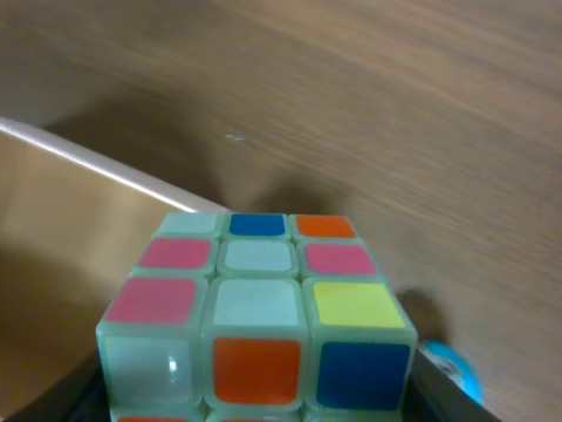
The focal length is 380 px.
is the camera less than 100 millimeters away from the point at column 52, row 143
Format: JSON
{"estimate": false}
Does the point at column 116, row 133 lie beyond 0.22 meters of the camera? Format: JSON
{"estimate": true}
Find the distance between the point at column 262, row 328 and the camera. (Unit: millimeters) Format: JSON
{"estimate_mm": 68}
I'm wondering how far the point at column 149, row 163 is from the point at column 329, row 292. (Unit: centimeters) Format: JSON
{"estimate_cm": 27.7}
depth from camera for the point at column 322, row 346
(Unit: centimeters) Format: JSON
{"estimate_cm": 6.8}
